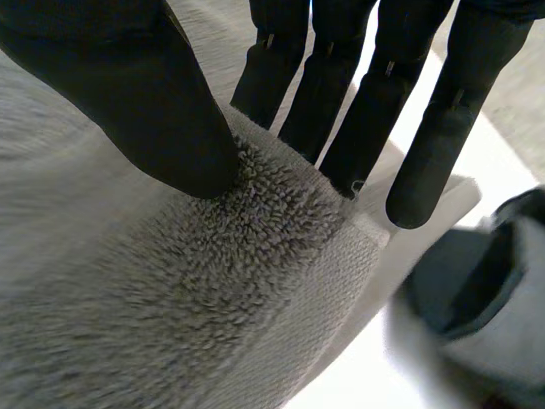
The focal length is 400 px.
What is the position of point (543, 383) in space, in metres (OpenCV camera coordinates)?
(0.105, 0.069, 0.145)

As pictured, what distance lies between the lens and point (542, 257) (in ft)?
0.583

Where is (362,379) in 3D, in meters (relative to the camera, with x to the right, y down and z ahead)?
(0.042, 0.082, 0.181)

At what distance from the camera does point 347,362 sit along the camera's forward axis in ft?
0.590

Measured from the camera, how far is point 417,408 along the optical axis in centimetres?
19.1

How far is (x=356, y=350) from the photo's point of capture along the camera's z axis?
0.186 metres

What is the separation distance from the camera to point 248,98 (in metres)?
0.128

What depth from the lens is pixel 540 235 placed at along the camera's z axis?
0.203 meters

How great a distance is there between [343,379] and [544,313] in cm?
8.8

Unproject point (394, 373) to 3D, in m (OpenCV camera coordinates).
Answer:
(0.061, 0.085, 0.193)

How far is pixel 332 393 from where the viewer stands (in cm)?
16.9

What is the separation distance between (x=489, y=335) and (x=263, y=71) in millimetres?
130

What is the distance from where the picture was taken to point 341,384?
0.173 metres

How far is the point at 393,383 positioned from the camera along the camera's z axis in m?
0.189

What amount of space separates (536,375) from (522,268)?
44 mm
